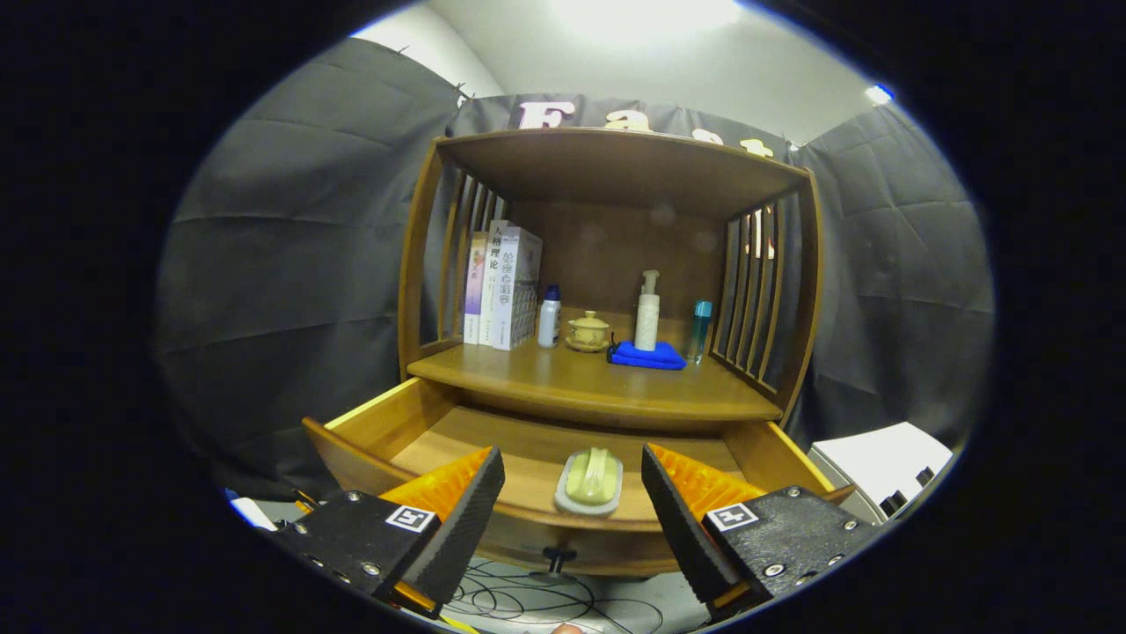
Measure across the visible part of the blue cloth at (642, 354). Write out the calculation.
Real size ≈ 13.1 cm
Opposite edges: (609, 354), (679, 356)
Apparent size = √((679 − 609)² + (356 − 354)²) = 70 px
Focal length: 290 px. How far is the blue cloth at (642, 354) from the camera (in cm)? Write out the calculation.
Distance = focal length × real size ÷ apparent size = 290 × 13.1 ÷ 70 = 54.3 cm
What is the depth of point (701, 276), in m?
0.618
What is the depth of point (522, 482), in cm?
30.8
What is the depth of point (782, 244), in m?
0.356
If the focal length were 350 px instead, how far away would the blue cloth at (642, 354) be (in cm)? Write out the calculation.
Distance = focal length × real size ÷ apparent size = 350 × 13.1 ÷ 70 = 65.5 cm
